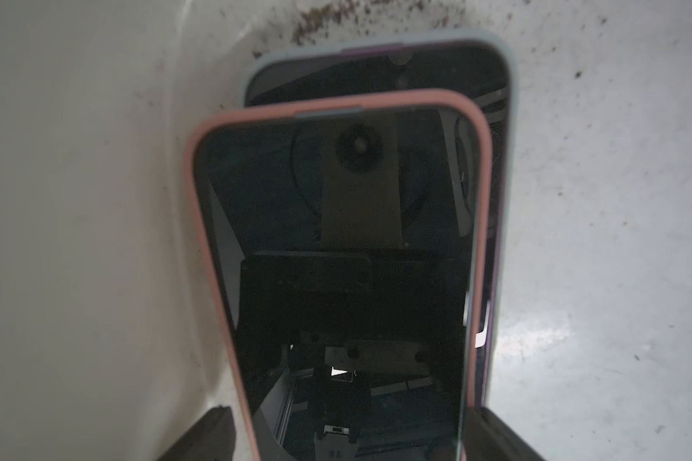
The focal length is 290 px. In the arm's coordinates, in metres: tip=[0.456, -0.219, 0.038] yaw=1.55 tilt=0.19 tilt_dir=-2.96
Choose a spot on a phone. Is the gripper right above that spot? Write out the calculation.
Phone: at (462, 60)
Going straight down, the gripper lands at: (338, 414)
Gap right in the image ≈ 0.032 m
Gap up in the image ≈ 0.099 m
Image right, in the arm's axes = (cos(yaw), sin(yaw)) = (cos(1.55), sin(1.55)) = (0.021, 1.000)
Image up, in the arm's axes = (-sin(yaw), cos(yaw)) = (-1.000, 0.021)
Move = gap right * image right + gap up * image up = 0.032 * (0.021, 1.000) + 0.099 * (-1.000, 0.021) = (-0.098, 0.034) m
Goal = tip + move = (0.456, -0.219) + (-0.098, 0.034) = (0.358, -0.185) m
Distance to move = sqrt((-0.098)^2 + 0.034^2) = 0.104 m
Lined up (within 0.02 m)? 0.104 >= 0.02, so no
